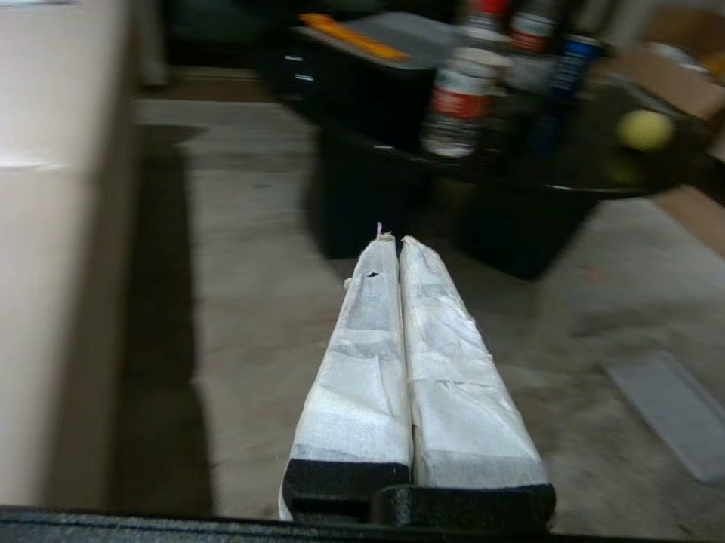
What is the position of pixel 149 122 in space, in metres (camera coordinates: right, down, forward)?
(-0.697, -0.489, 1.594)

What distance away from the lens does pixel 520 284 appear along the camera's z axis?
1.239 m

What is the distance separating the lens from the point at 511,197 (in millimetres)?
1140

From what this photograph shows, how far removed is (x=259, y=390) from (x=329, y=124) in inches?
18.80

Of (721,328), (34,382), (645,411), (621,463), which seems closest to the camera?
(34,382)

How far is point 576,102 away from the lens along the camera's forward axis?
103.6 centimetres

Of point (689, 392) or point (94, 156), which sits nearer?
point (94, 156)

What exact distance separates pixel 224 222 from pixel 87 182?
0.651 meters

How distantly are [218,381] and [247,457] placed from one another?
15.9 cm

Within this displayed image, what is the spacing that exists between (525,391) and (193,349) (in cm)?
65.3

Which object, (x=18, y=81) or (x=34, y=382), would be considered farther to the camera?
(x=18, y=81)

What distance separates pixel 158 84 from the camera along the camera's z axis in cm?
183.7

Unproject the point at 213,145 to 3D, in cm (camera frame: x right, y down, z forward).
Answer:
(-47.6, -40.3, 155.8)

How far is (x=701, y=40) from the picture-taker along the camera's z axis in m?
2.187

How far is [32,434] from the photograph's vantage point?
1.057 ft

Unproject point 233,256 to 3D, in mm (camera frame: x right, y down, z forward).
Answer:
(-306, -37, 1161)

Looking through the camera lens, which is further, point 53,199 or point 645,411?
point 645,411

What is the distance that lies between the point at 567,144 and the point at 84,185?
2.479 feet

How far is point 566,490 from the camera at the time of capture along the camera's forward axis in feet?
2.713

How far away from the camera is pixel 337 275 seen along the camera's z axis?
3.806 feet

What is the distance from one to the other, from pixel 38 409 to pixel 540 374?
90.8 centimetres

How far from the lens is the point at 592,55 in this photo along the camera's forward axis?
96.6 cm

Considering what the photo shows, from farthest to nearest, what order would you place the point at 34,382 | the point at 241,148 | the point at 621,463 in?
1. the point at 241,148
2. the point at 621,463
3. the point at 34,382
